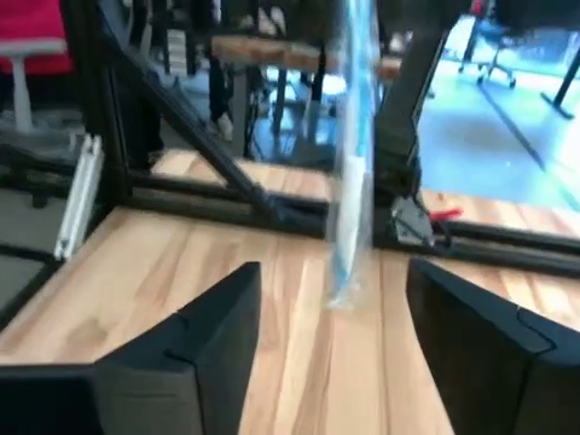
Calculate the distance from the spot at column 224, row 377 to the spot at column 235, row 262. Give it in centimetres.
=> 42.0
How far are the spot at column 567, row 160 and the spot at column 224, row 343 from each other? Give it in centimetres.
=> 328.6
What depth does the camera see the spot at column 557, row 193 at? Give it in centimetres.
=> 229.1
Camera distance of the spot at column 567, row 160? Give it in centimetres.
=> 266.5
When you look at this picture and think about how far things are from the camera, which would you say is nearer, the spot at column 504, row 231 or the spot at column 224, row 343?
=> spot at column 224, row 343
Give the 3D distance separating the spot at column 504, row 231 and the spot at column 557, row 193. Give it in centimetres.
=> 218.1
